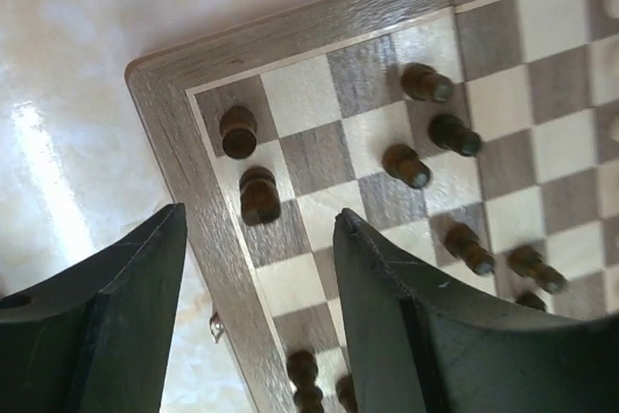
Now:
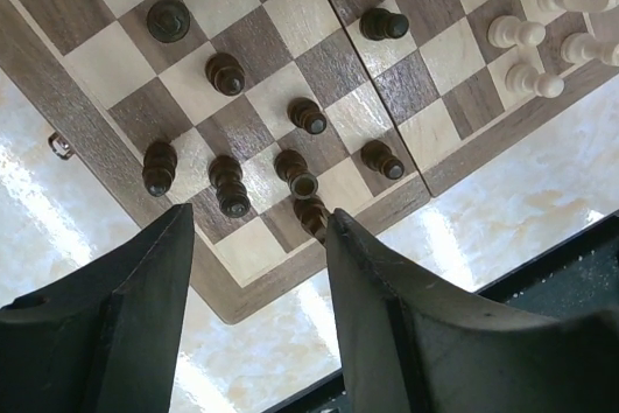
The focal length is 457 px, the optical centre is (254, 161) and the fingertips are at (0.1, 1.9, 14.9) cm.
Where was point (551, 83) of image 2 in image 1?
out of view
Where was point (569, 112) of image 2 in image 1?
out of view
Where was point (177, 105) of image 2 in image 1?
[333, 327]
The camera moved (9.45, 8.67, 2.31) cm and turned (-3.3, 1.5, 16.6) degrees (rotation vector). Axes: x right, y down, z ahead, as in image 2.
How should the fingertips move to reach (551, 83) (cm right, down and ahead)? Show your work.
In image 1: out of view, so can't triangulate
Depth ≈ 22.5 cm
Right of the camera ≈ 14.9 cm
Down from the camera ≈ -3.9 cm
Offset = (right, down, depth) − fingertips = (14.9, -3.9, 22.5) − (0.1, 1.9, 14.9) = (14.8, -5.8, 7.6) cm
Is that point where the fingertips would close? no
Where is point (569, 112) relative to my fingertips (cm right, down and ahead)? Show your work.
In image 1: out of view, so can't triangulate
Depth ≈ 29.4 cm
Right of the camera ≈ 20.6 cm
Down from the camera ≈ -3.2 cm
Offset = (right, down, depth) − fingertips = (20.6, -3.2, 29.4) − (0.1, 1.9, 14.9) = (20.5, -5.1, 14.5) cm
Is that point where the fingertips would close? no
